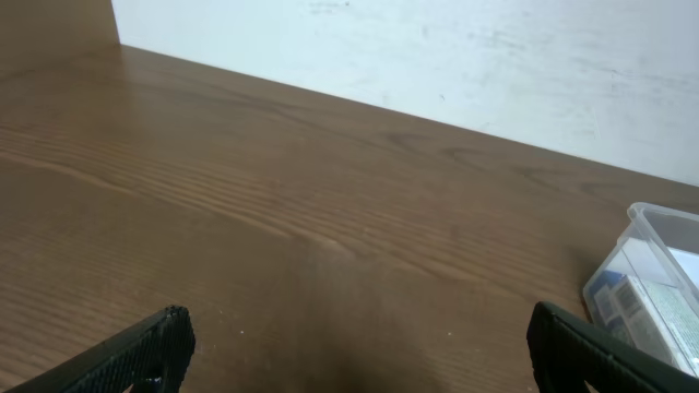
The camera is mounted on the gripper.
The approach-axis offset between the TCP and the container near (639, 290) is 14.2 centimetres.
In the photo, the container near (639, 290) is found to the right of the gripper.
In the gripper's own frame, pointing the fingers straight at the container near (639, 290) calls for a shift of 22.3 centimetres right and 11.3 centimetres down.
